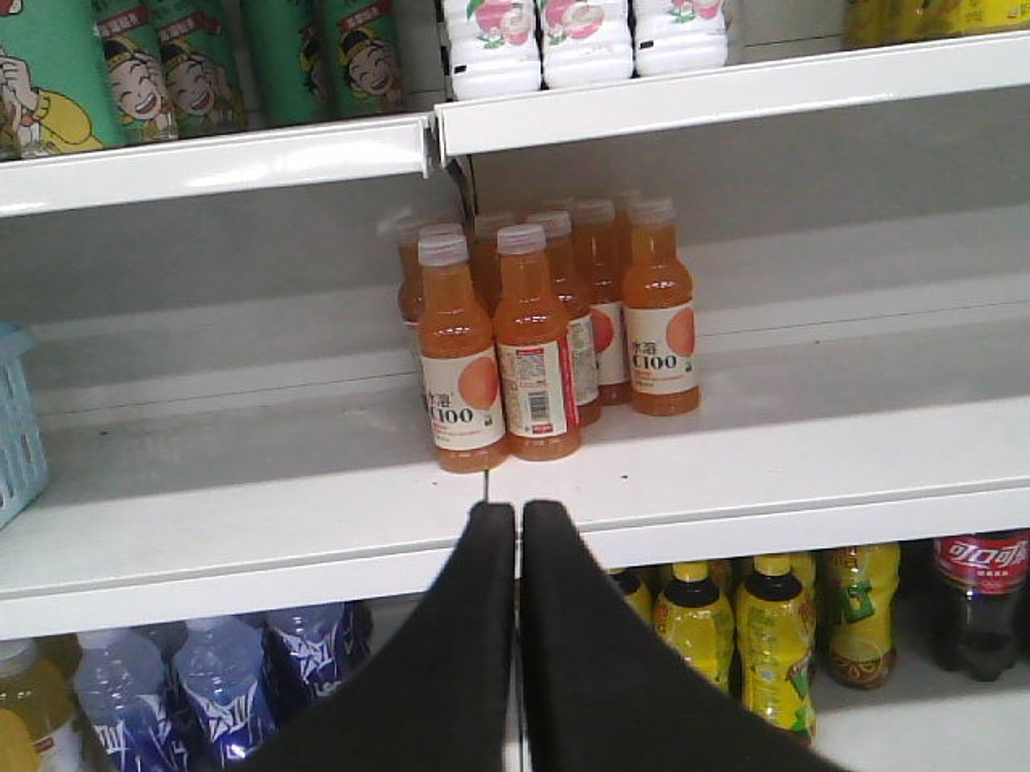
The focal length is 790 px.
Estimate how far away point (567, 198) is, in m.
0.812
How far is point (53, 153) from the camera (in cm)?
50.7
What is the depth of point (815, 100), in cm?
46.1
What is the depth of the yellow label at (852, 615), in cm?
72.6
